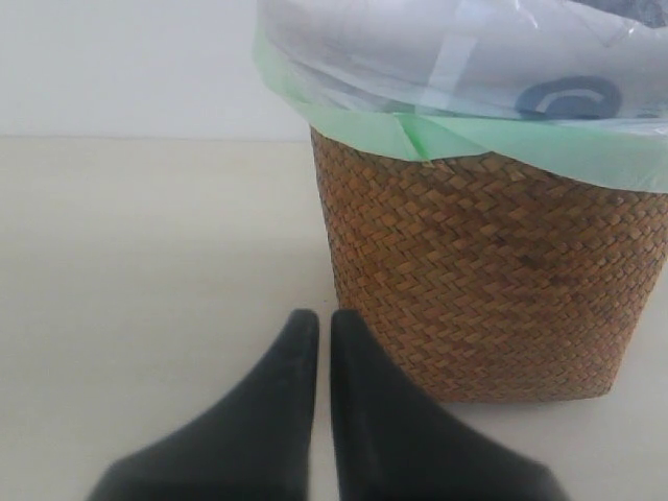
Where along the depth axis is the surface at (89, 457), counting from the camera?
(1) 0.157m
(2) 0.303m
2
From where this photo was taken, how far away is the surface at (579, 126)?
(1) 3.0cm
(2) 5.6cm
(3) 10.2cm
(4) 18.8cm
4
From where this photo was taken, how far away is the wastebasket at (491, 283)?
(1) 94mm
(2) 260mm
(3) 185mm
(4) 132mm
2
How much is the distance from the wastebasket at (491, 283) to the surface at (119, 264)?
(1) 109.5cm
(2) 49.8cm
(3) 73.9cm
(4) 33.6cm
4
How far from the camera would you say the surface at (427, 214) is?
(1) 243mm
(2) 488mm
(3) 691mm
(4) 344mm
1
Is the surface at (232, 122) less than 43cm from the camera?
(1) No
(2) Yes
1
